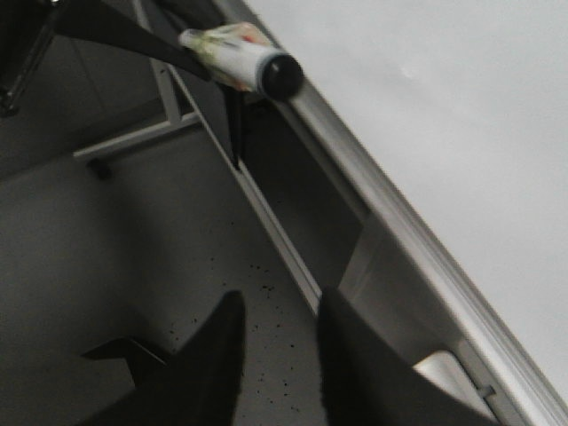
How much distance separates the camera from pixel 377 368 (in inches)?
2.98

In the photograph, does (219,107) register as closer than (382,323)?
No

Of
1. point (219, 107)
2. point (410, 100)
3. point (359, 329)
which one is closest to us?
point (359, 329)

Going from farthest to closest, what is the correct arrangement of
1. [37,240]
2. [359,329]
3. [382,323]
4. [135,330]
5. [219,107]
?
[37,240], [135,330], [219,107], [382,323], [359,329]

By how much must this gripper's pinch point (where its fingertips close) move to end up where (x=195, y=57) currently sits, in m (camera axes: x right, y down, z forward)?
(-0.043, -0.099, 0.083)

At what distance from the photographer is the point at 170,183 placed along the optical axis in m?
1.243

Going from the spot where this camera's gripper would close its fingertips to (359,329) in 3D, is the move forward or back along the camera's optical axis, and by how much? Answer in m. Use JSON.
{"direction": "back", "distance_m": 0.027}

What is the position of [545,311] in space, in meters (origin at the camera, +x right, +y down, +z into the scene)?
(0.115, 0.048, 0.196)

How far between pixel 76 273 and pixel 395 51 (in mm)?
1083

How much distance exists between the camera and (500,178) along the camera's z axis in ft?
0.692

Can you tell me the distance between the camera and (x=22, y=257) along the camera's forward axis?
1.139 m

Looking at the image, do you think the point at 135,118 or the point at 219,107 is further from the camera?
the point at 135,118

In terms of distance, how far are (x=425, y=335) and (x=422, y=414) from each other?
0.328 m

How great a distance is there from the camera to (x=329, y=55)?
0.278 m

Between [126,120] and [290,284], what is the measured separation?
2.219ft

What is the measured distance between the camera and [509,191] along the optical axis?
0.208 metres

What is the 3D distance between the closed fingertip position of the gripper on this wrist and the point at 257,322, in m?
0.962

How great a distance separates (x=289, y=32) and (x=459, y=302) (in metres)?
0.205

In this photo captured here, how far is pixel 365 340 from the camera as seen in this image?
0.086 meters

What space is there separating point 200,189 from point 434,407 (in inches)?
47.22

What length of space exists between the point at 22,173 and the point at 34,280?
34.8 centimetres

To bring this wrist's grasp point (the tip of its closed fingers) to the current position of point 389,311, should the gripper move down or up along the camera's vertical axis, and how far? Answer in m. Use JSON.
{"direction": "down", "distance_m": 0.070}

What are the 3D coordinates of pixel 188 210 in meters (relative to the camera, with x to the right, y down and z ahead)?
(-0.273, 0.019, 1.200)

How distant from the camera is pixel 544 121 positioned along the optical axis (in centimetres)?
20.1

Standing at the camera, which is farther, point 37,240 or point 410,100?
point 37,240

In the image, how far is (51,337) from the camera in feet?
3.373

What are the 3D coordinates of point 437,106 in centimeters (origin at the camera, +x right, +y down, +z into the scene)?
(8.0, -5.2, 23.2)
